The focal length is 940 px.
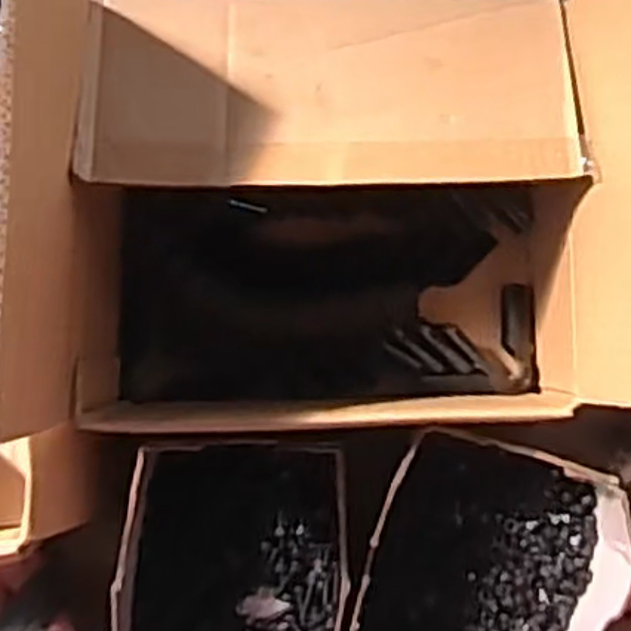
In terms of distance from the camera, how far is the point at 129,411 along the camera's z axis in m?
0.625

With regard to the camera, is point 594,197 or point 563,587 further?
point 563,587

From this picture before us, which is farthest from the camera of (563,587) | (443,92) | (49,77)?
(563,587)

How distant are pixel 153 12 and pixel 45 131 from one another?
0.443ft

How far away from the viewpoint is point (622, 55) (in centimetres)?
52.7

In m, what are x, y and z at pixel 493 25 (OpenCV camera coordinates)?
(0.116, -0.188, 0.586)

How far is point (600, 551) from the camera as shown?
675 mm

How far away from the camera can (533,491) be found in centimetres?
69.9

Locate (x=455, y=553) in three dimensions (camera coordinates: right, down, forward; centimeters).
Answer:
(10.2, 17.1, 69.6)

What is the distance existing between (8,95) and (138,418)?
23.6 centimetres

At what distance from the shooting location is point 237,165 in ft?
1.846

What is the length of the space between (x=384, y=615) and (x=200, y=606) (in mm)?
133

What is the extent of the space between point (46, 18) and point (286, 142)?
15.1 cm

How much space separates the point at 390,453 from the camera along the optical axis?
63.2cm

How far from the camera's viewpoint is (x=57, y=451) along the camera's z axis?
1.950ft

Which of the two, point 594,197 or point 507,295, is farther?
point 507,295

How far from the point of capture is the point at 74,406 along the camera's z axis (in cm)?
59.3

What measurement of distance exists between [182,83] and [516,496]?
0.381 metres

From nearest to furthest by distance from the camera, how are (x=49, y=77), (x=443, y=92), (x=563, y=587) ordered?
(x=49, y=77), (x=443, y=92), (x=563, y=587)

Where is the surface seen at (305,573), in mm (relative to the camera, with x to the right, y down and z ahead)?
(-5, 185, 708)

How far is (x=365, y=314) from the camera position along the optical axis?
27.36 inches

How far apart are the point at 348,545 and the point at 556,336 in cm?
19.6
